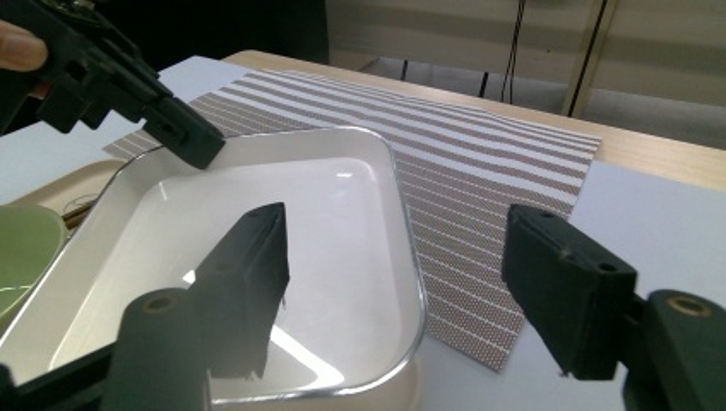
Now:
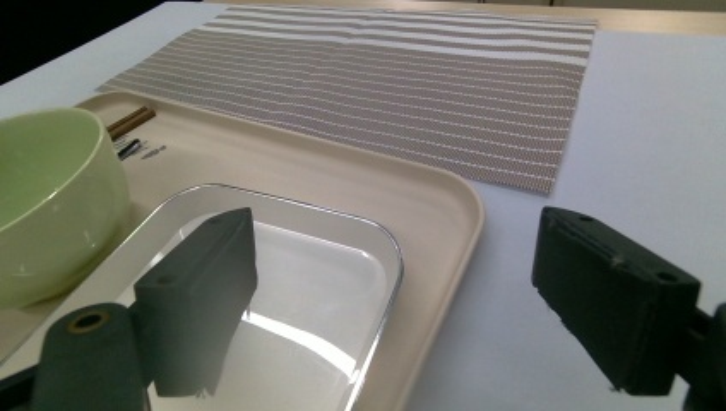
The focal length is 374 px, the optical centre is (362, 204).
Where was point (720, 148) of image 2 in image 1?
hidden
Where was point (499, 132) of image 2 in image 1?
[467, 276]
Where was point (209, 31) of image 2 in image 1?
[223, 98]
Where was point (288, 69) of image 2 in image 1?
hidden
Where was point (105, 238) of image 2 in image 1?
hidden
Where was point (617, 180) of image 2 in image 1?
hidden
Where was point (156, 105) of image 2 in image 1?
hidden
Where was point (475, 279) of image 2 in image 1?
out of view
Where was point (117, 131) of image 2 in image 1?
hidden
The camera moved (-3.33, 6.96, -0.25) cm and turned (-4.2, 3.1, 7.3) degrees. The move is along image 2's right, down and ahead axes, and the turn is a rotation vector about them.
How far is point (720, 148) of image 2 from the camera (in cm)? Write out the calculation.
Same point in image 1: hidden, so can't triangulate
Depth ≈ 21.3 cm
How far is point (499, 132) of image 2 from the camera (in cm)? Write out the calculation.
Same point in image 1: (467, 276)
Lens distortion: small
With the camera's turn undone = (467, 276) rotated by (4.2, -3.1, -7.3) degrees = (451, 235)
Disparity in y = 235 - 132 = 103 px
Pixels from centre = 235 - 204 = 31 px
Depth = (focal length · move down - pixels from centre · move ahead) / disparity = (374 · 6.96 - 31 · (-0.25)) / 103 = (2603.04 - (-7.75)) / 103 = 2610.79 / 103 = 25.3 cm
